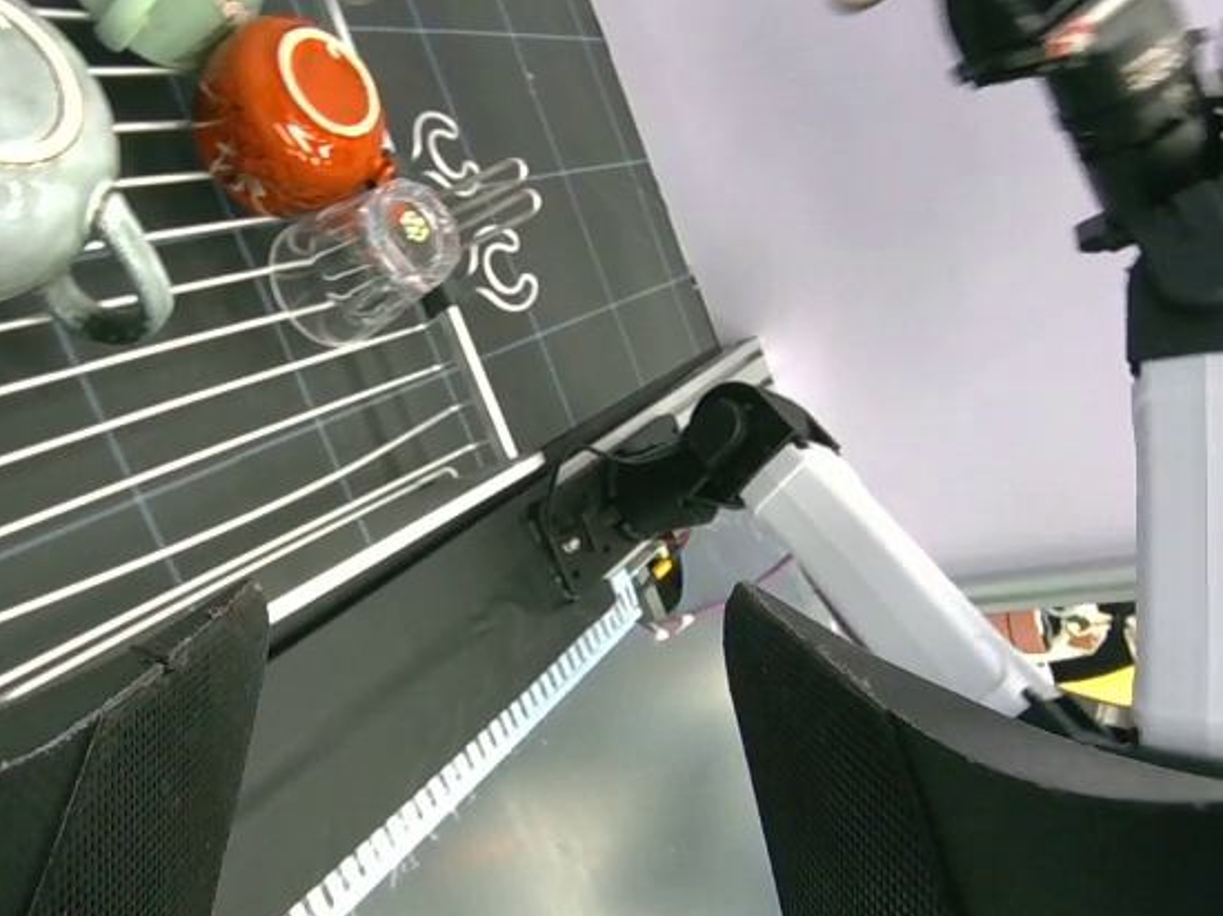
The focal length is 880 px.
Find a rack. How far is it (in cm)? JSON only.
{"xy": [25, 494], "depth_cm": 35.2}
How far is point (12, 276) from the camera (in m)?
0.264
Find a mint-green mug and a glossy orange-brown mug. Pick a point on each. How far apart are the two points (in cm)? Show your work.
Mint-green mug: pixel (163, 12), depth ~ 35.5 cm
Glossy orange-brown mug: pixel (285, 127), depth ~ 35.9 cm
Gap in the image plane ~ 6.8 cm
Depth gap = 35.9 - 35.5 = 0.4 cm
Total distance = sqrt(gap in the image plane**2 + depth gap**2) = sqrt(6.8**2 + 0.4**2) = 6.8 cm
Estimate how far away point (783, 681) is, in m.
0.121
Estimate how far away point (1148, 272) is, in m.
0.396
